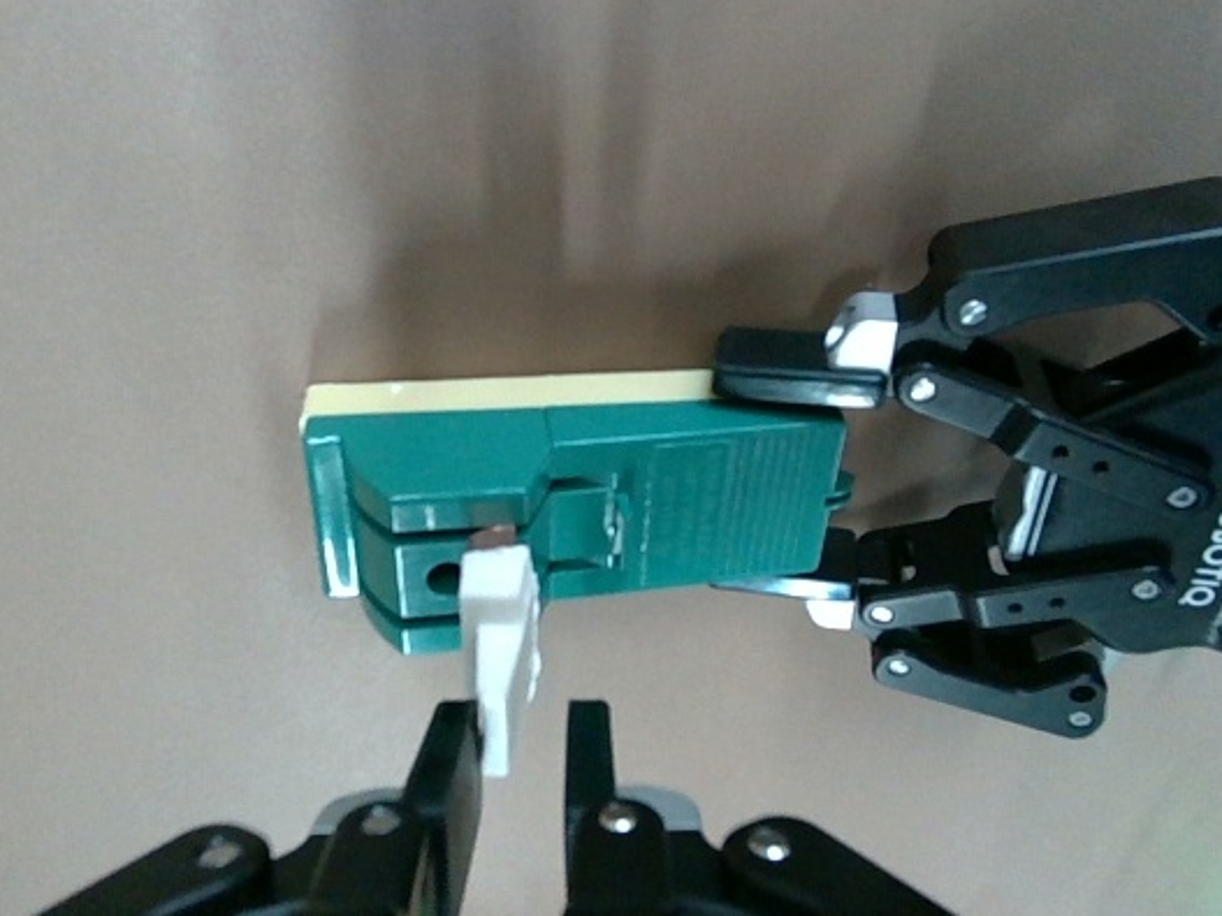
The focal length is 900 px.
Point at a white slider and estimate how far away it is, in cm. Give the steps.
Pixel: (497, 578)
Endpoints: (499, 546), (499, 775)
Apparent size = 775 - 546 = 229 px
True size: about 4.1 cm
Depth = focal length * true size / apparent size = 900 * 4.1 / 229 = 16.1 cm
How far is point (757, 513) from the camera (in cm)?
20.4
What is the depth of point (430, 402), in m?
0.199
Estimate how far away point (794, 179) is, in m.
0.197
